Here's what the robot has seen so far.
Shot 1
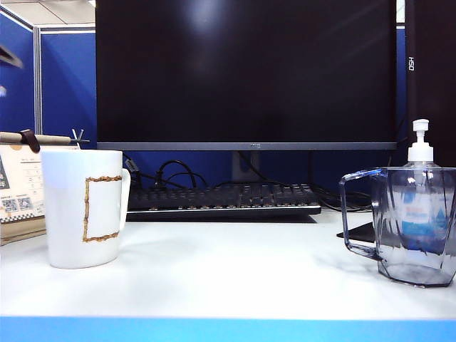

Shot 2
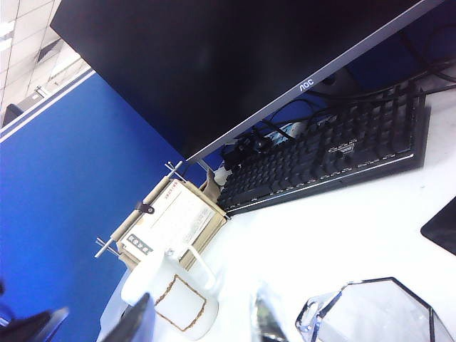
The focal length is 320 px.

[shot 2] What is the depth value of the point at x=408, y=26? around 0.470m
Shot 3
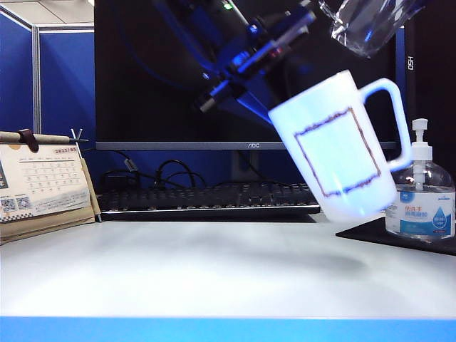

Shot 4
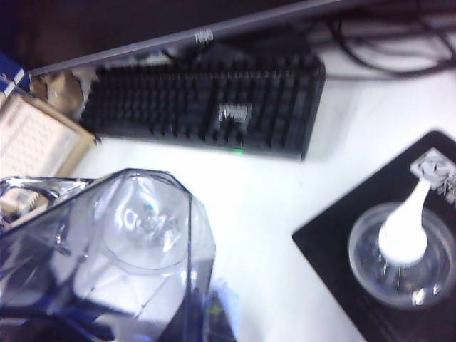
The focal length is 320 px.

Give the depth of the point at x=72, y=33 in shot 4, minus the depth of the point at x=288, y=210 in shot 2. -0.138m
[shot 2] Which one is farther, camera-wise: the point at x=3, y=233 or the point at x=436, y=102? the point at x=3, y=233
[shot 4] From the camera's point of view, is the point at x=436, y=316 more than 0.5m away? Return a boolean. false
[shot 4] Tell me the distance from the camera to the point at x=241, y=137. around 0.425m
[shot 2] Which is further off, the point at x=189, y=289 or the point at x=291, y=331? the point at x=189, y=289
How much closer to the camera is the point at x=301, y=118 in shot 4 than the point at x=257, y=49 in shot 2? 0.088m
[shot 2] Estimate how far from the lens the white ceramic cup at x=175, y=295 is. around 0.435m
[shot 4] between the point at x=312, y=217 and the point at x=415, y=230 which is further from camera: the point at x=312, y=217
